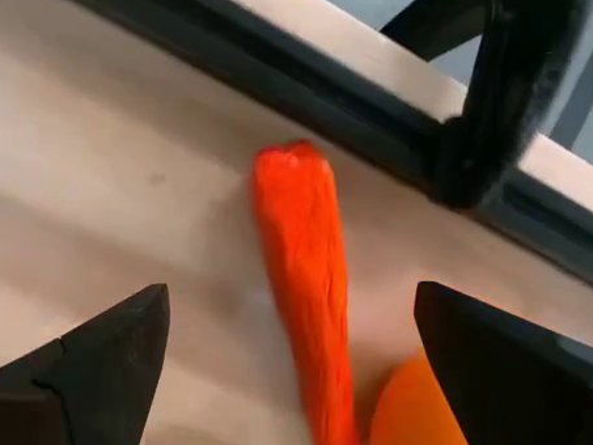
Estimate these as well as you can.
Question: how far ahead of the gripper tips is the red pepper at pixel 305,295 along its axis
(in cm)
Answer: 2.8

